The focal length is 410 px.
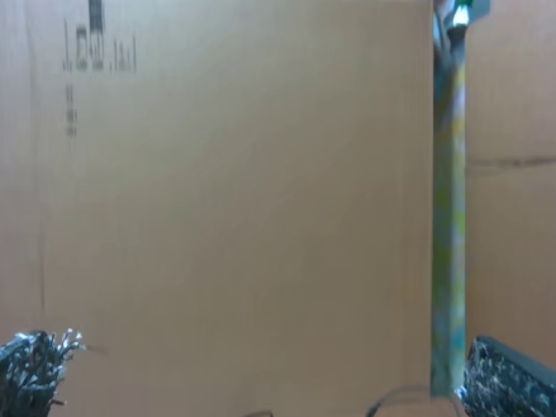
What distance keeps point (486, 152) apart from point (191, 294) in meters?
0.550

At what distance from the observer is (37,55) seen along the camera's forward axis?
606 millimetres

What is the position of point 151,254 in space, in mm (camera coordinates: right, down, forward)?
(-204, 73, 658)

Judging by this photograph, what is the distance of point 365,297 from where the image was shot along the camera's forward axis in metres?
0.738

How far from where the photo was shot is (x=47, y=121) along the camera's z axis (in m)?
0.614

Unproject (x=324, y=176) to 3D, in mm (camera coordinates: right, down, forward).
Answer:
(80, -55, 709)

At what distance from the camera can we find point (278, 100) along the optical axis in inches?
26.94

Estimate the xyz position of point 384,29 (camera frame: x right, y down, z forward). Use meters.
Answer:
(0.185, -0.312, 0.716)

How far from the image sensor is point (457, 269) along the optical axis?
2.614 ft

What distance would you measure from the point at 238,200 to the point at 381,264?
0.281 metres

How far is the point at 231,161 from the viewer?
0.675 m

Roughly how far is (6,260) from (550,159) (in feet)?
2.661

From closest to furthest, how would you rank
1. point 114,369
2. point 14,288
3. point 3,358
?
1. point 3,358
2. point 14,288
3. point 114,369

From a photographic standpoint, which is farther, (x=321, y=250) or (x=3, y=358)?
(x=321, y=250)

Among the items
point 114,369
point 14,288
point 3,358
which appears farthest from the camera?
point 114,369

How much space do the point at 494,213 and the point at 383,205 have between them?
182mm

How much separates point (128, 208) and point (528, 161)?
61.7 cm

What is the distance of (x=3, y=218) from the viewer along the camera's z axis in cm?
60.7

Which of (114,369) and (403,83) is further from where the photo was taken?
(403,83)

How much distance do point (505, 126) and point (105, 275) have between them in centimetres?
67.9

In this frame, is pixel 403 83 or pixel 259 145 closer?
pixel 259 145

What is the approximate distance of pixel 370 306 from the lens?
0.741 m

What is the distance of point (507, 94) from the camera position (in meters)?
0.648
